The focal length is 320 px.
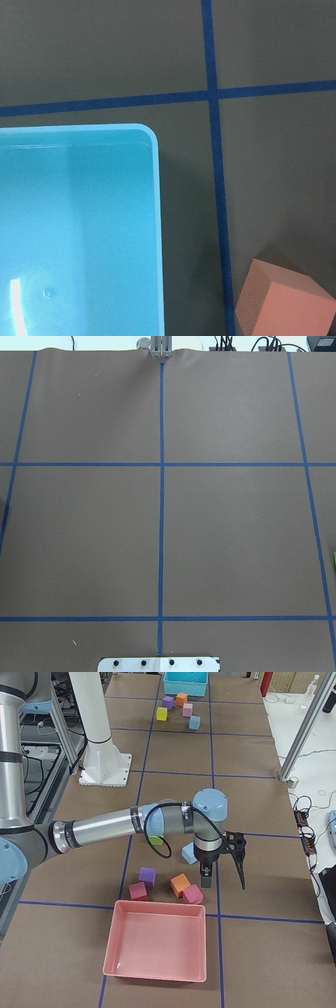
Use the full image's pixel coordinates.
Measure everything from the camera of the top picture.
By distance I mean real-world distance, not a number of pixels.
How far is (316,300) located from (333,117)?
179 millimetres

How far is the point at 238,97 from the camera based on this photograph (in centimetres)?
32.8

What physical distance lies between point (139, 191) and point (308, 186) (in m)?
0.17

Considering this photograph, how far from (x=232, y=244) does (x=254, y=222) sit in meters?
0.03

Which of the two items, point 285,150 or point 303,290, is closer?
point 303,290

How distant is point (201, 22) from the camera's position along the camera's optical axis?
1.063 feet

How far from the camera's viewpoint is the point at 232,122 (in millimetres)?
330

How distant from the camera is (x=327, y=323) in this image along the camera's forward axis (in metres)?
0.26

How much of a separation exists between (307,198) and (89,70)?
0.26m

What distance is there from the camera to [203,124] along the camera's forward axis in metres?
0.33

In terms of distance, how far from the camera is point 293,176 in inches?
13.10

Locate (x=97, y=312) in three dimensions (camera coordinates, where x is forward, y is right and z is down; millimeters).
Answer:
(332, -72, 148)

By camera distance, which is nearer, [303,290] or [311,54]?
[303,290]

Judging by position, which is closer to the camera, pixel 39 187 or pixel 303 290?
pixel 303 290

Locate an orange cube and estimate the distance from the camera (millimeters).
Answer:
(284, 303), 265 millimeters

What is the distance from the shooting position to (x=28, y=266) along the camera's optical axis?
0.33 m

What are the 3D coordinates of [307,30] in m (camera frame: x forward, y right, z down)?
(0.324, 0.140, -0.137)

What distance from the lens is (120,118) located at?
0.33 m
